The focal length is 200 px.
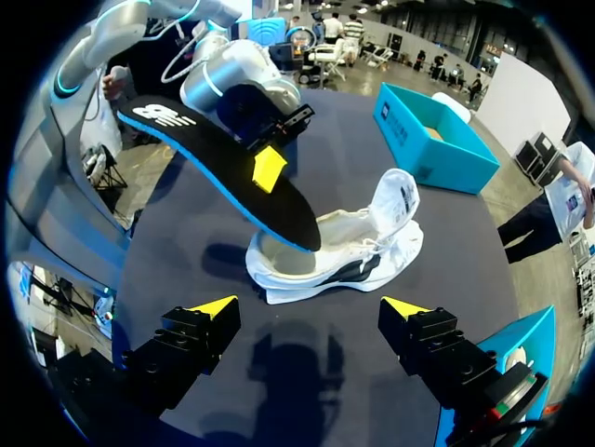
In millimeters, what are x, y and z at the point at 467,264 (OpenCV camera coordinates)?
(352, 78, 331)

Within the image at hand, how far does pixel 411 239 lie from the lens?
27.9 centimetres

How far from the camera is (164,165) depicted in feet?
4.96

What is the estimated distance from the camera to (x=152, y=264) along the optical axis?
286mm

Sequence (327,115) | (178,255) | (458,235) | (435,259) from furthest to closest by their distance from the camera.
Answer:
(327,115) > (458,235) > (435,259) > (178,255)

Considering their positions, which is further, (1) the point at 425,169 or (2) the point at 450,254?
(1) the point at 425,169

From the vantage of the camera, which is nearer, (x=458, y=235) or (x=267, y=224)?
(x=267, y=224)

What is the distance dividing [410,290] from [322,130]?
0.48 m

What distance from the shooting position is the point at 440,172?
1.288 feet

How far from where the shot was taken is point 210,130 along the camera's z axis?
0.14 m

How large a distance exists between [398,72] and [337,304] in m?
6.78

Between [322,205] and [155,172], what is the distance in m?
1.98

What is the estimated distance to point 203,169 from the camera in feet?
0.37

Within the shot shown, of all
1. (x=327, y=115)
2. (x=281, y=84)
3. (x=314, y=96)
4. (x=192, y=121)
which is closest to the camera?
(x=192, y=121)

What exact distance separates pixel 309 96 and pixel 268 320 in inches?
31.43

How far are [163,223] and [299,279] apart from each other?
330 millimetres

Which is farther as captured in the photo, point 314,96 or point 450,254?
point 314,96

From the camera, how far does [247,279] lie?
29.6 centimetres

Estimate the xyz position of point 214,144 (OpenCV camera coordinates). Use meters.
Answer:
(-0.075, -0.066, 0.130)

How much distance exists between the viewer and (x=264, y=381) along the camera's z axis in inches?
8.48

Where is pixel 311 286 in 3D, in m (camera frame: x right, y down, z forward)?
(0.002, 0.072, 0.241)

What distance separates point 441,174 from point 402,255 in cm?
29.4

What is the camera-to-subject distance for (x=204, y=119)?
0.14 m
